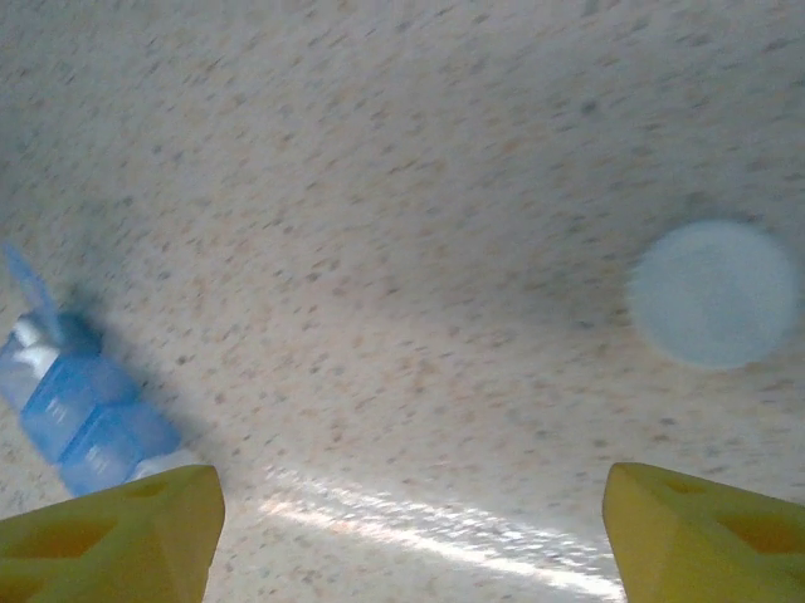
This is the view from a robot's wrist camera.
Query: If the gripper moved left, as seen from its wrist camera, would that carry it toward the pale round disc? Return JSON.
Result: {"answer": "no"}
Query: Would nudging the camera rightward bring the pill box seen at (82, 408) closer to the middle of the view? Return JSON.
Result: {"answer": "no"}
